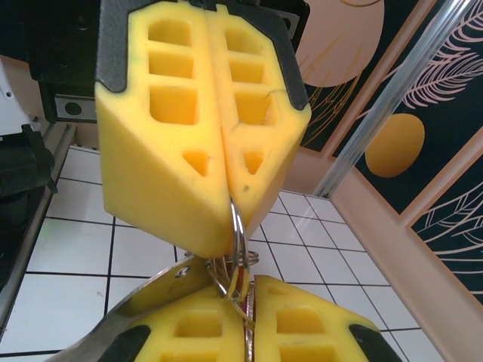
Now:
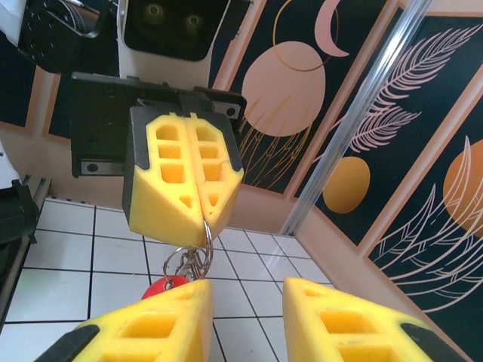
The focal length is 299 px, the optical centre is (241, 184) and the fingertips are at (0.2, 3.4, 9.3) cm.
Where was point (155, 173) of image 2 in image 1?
[136, 101]
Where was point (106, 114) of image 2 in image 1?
[78, 10]
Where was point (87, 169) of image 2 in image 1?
[66, 110]
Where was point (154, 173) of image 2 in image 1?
[135, 101]
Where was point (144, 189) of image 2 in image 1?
[113, 133]
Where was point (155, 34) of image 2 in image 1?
out of view
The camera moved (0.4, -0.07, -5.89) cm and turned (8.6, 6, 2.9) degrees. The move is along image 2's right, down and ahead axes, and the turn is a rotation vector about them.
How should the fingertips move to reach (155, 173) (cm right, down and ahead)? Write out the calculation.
Match in image 1: (136, 101)
Lens distortion: small
Without the rotation = (136, 101) rotated by (-8.6, -6, -2.9) degrees = (100, 151)
Shift in x = 100 − 155 = -55 px
Pixels from centre = 100 − 241 = -141 px
Depth = (focal length × move right − pixels from centre × move ahead) ÷ shift = (299 × 0.4 − (-141) × (-5.89)) ÷ (-55) = (119.6 − 830.49) ÷ (-55) = -710.89 ÷ (-55) = 12.9 cm
Right of the camera = (x − centre x) × depth ÷ focal length = (155 − 241) × 12.9 ÷ 299 = -3.7 cm
Down from the camera = (y − centre y) × depth ÷ focal length = (173 − 184) × 12.9 ÷ 299 = -0.5 cm
Offset = (right, down, depth) − fingertips = (-3.7, -0.5, 12.9) − (0.2, 3.4, 9.3) = (-3.9, -3.9, 3.6) cm
Is that point where the fingertips would close? no
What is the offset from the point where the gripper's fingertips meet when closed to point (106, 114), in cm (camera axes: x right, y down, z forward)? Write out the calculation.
Match in image 1: (78, 10)
Lens distortion: small
Without the rotation = (78, 10) rotated by (-8.6, -6, -2.9) degrees = (41, 66)
Shift in x = 41 − 106 = -65 px
Pixels from centre = 41 − 241 = -200 px
Depth = (focal length × move right − pixels from centre × move ahead) ÷ shift = (299 × 0.4 − (-200) × (-5.89)) ÷ (-65) = (119.6 − 1178) ÷ (-65) = -1058.4 ÷ (-65) = 16.3 cm
Right of the camera = (x − centre x) × depth ÷ focal length = (106 − 241) × 16.3 ÷ 299 = -7.4 cm
Down from the camera = (y − centre y) × depth ÷ focal length = (114 − 184) × 16.3 ÷ 299 = -3.8 cm
Offset = (right, down, depth) − fingertips = (-7.4, -3.8, 16.3) − (0.2, 3.4, 9.3) = (-7.6, -7.2, 7.0) cm
Is that point where the fingertips would close? no
